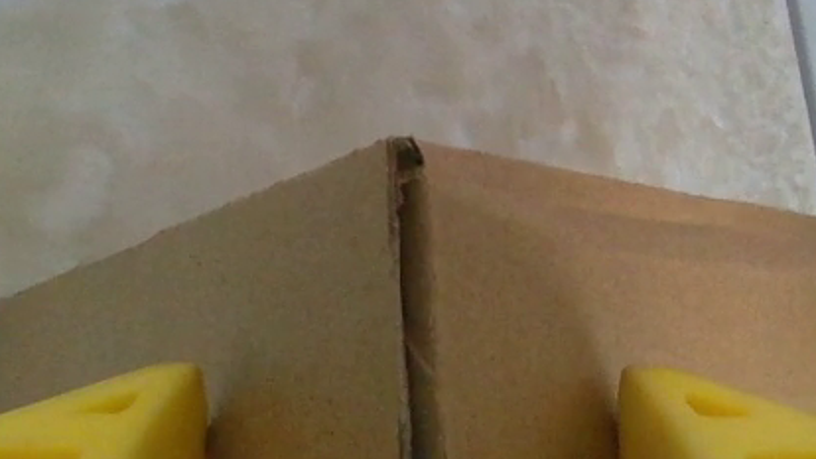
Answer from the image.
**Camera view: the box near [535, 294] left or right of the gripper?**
right

